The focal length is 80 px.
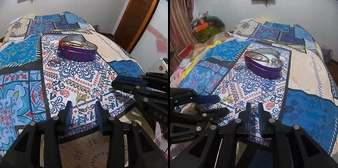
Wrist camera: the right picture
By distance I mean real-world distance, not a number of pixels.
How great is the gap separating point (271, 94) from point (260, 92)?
2.3 cm

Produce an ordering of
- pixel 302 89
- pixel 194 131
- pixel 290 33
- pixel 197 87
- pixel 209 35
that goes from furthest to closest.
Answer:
1. pixel 209 35
2. pixel 290 33
3. pixel 197 87
4. pixel 302 89
5. pixel 194 131

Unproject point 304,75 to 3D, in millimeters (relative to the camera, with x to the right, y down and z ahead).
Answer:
(151, -27, 201)

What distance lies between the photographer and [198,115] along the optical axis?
0.285 ft

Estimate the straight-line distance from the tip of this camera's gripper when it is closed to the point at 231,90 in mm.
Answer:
73

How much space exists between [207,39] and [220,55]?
1450mm

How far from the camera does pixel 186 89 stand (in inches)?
5.01

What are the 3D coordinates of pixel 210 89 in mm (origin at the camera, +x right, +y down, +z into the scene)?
(-117, 14, 194)

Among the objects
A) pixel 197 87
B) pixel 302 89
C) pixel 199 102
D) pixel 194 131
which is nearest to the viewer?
pixel 194 131

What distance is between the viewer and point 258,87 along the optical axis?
0.173m

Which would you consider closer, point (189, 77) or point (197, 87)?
point (197, 87)

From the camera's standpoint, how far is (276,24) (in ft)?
2.149

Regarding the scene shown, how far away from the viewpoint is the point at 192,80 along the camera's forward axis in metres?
0.217

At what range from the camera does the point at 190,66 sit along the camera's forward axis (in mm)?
410

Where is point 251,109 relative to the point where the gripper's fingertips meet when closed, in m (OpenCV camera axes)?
(-0.003, 0.008, 0.011)

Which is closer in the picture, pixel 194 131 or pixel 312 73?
pixel 194 131

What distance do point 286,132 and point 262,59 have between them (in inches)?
7.38

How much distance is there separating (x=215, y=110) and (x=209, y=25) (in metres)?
1.765

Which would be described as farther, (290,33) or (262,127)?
(290,33)

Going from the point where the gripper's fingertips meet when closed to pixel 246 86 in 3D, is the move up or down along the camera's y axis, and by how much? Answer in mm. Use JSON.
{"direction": "up", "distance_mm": 34}

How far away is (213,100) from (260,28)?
66.5 cm

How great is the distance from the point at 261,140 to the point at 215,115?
0.080 meters

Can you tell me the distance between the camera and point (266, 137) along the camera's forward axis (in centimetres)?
6.5

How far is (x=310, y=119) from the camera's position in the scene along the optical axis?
10.6 cm

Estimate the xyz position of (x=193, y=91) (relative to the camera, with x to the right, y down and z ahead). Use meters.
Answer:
(-0.131, 0.014, 0.138)

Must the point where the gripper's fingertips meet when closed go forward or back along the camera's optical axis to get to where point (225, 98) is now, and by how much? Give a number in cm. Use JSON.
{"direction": "forward", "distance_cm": 3.5}

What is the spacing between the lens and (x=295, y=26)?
0.548 meters
